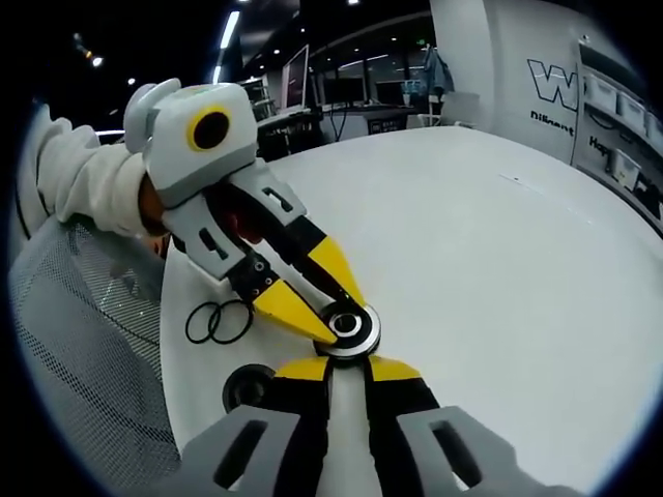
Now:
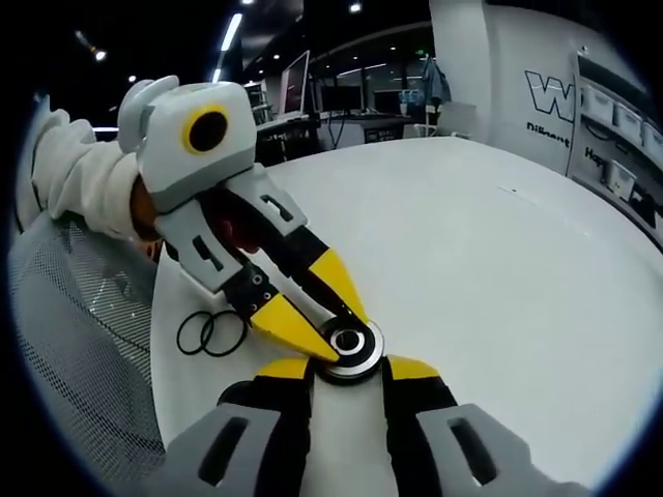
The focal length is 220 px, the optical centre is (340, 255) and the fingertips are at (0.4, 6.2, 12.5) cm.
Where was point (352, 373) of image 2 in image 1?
[349, 354]
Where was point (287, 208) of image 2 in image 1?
[287, 200]
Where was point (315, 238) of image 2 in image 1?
[314, 227]
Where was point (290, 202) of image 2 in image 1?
[291, 194]
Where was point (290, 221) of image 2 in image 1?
[290, 211]
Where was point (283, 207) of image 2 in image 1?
[284, 199]
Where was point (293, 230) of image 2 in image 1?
[293, 220]
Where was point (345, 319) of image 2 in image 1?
[343, 303]
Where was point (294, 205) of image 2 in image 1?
[294, 196]
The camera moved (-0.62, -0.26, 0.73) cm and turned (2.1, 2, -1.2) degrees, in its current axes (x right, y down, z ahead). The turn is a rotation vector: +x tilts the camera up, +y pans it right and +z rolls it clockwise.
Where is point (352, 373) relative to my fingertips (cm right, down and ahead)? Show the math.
In image 1: (349, 354)
Lens distortion: small
Without the rotation = (349, 354) rotated by (-2.1, -2, 1.2) degrees = (339, 364)
Parallax in x = 339 − 352 = -13 px
Pixels from centre = 339 − 340 = -1 px
Depth = (focal length × move right − pixels from centre × move ahead) / parallax = (220 × (-0.62) − (-1) × 0.73) / (-13) = (-136.4 − (-0.73)) / (-13) = -135.67 / (-13) = 10.4 cm
Right of the camera ≈ 0.6 cm
Down from the camera ≈ 6.2 cm
From the fingertips = (right, down, depth) − fingertips = (0.6, 6.2, 10.4) − (0.4, 6.2, 12.5) = (0.2, 0.0, -2.1) cm
Between the fingers? yes
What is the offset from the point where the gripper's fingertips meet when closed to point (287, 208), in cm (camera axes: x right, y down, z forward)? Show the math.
In image 1: (287, 200)
Lens distortion: small
Without the rotation = (287, 200) rotated by (-2.1, -2, 1.2) degrees = (280, 207)
Parallax in x = 280 − 287 = -7 px, too small to triangulate
Depth ≈ 13.4 cm
Right of the camera = (x − centre x) × depth / focal length = (287 − 340) × 13.4 / 220 = -3.2 cm
Down from the camera = (y − centre y) × depth / focal length = (208 − 255) × 13.4 / 220 = -2.9 cm
From the fingertips = (right, down, depth) − fingertips = (-3.2, -2.9, 13.4) − (0.4, 6.2, 12.5) = (-3.6, -9.1, 0.9) cm
Between the fingers? no
